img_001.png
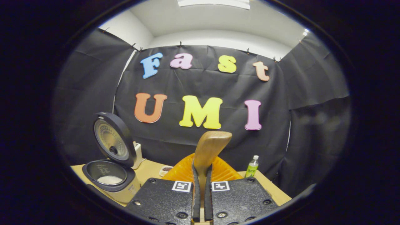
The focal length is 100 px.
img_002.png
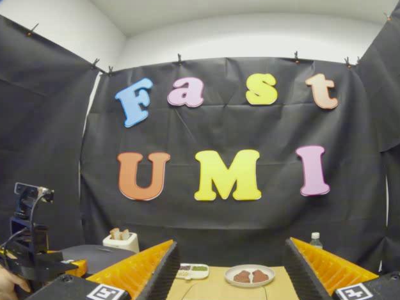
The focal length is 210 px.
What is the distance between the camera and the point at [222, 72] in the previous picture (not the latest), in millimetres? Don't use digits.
nine hundred nineteen millimetres
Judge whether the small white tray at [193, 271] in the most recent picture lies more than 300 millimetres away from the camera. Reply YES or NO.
YES
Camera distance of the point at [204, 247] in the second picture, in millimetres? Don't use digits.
nine hundred seventy-three millimetres
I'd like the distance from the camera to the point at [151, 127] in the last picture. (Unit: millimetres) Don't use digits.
one thousand one hundred eighty-four millimetres
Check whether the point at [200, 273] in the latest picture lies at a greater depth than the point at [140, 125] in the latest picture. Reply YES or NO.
NO
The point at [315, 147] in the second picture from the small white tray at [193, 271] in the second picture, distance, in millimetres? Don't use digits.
nine hundred sixty-three millimetres
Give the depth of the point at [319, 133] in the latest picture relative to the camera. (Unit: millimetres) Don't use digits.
one thousand forty-nine millimetres
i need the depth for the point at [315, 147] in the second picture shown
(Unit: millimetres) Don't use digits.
one thousand twenty-one millimetres
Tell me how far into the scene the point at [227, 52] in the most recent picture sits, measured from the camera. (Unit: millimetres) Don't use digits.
one thousand four hundred eighteen millimetres
